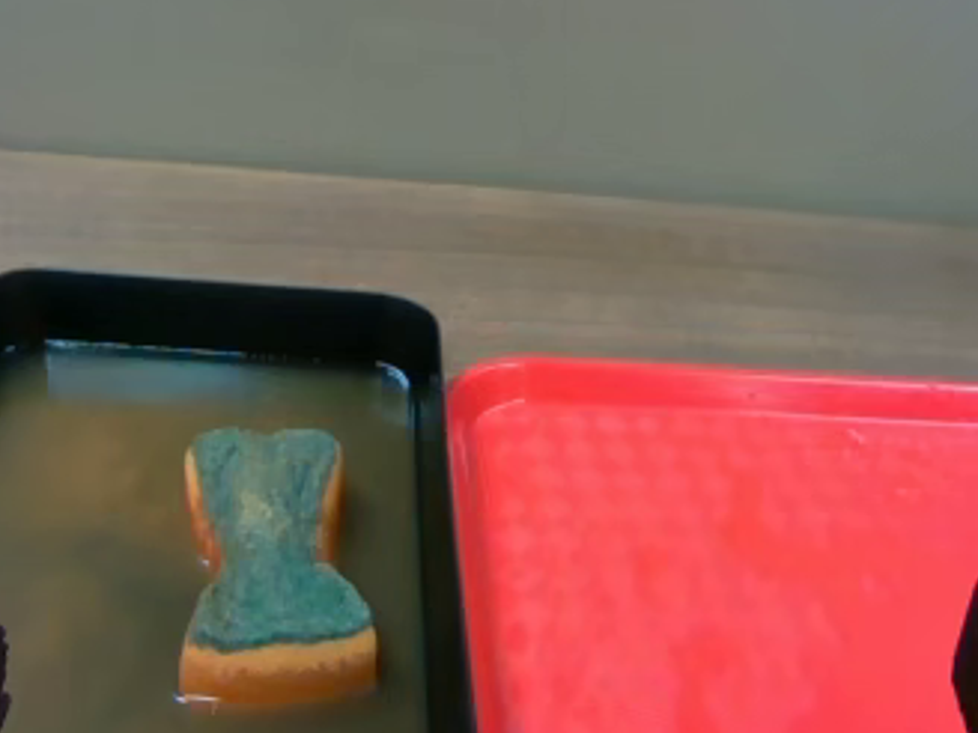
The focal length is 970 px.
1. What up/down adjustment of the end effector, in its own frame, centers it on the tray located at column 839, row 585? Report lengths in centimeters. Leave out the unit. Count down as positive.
17.7
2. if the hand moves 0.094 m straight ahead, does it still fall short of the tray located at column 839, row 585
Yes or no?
yes
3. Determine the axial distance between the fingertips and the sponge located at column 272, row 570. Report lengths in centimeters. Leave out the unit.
14.2
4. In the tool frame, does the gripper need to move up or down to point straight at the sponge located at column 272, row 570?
down
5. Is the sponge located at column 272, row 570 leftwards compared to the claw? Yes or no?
yes
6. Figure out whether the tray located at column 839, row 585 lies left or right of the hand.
right
